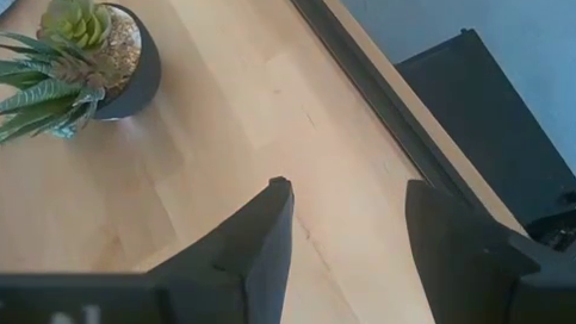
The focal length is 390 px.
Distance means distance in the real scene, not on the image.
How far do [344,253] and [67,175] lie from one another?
26.7cm

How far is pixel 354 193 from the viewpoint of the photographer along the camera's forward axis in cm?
31.0

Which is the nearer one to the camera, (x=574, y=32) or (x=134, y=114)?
(x=134, y=114)

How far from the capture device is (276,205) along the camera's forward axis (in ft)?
0.291

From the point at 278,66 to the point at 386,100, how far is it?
4.14 inches

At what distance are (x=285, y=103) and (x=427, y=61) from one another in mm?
443

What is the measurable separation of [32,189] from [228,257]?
15.29 inches

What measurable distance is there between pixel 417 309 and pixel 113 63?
0.299 metres

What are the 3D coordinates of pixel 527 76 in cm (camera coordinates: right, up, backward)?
(74.3, 26.3, -114.1)

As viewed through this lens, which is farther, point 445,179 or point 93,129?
point 93,129

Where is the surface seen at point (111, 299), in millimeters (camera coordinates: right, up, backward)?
(-16, -13, -37)

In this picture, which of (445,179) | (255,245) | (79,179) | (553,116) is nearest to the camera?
(255,245)

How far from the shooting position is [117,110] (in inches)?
12.98

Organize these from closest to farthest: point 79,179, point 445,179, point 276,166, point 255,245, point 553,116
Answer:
1. point 255,245
2. point 445,179
3. point 276,166
4. point 79,179
5. point 553,116

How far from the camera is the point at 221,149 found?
1.136ft

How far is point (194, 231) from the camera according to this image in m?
0.334

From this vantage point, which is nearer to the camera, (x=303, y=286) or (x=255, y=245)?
(x=255, y=245)

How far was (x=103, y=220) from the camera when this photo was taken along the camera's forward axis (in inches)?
13.96

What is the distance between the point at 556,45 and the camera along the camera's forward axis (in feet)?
3.755

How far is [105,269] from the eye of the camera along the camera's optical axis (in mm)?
343

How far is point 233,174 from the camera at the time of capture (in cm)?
33.8

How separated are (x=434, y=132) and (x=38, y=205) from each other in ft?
1.182

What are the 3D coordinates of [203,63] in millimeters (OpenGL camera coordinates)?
(-81, 95, -372)
